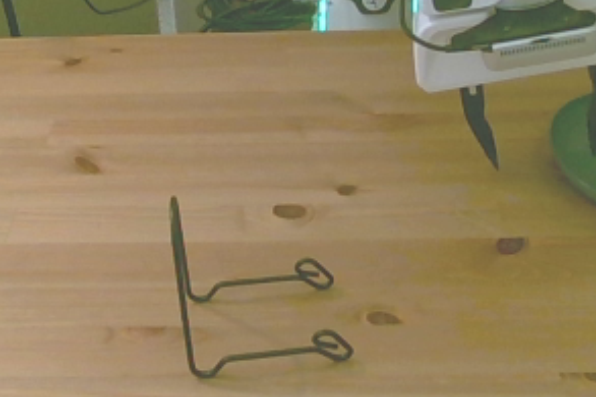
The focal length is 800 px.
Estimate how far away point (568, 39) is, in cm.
65.1
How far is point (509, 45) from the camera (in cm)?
66.0
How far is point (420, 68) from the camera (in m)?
0.68
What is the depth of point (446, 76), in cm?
68.2
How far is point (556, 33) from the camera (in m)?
0.65
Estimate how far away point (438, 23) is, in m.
0.65
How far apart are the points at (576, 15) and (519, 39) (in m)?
0.05
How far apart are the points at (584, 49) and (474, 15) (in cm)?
9.9
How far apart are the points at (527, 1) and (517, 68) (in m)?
0.08
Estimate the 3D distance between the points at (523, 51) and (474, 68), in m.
0.04
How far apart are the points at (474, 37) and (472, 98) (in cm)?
6.2
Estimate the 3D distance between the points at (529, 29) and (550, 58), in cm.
3.1
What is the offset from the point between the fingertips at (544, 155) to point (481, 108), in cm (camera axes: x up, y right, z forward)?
4.3, -6.6, -2.9
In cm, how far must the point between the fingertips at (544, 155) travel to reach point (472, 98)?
9.7
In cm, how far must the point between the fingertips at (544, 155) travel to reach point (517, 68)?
11.0
